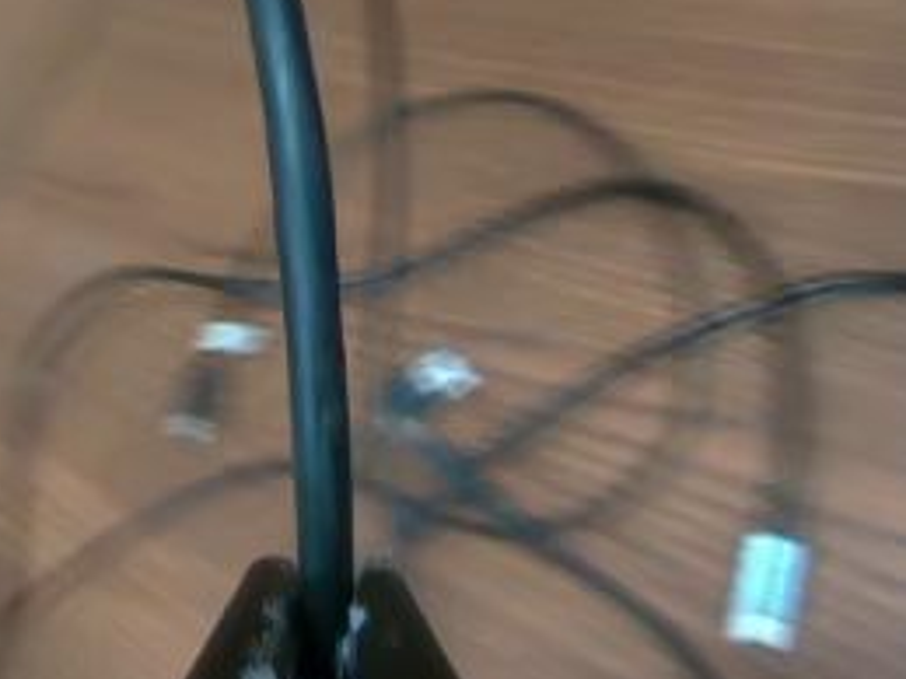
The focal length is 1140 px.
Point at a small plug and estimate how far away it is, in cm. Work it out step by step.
Position in the image: (774, 558)
Edge pixels: (758, 647), (778, 533)
Span in the image = √((778 − 758)² + (647 − 533)²) = 116 px
True span ≈ 3.0 cm
Depth = focal length × true span / span in the image = 1140 × 3.0 / 116 = 29.5 cm
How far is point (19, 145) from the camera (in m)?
0.583
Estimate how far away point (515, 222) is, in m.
0.405
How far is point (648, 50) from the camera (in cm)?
41.5
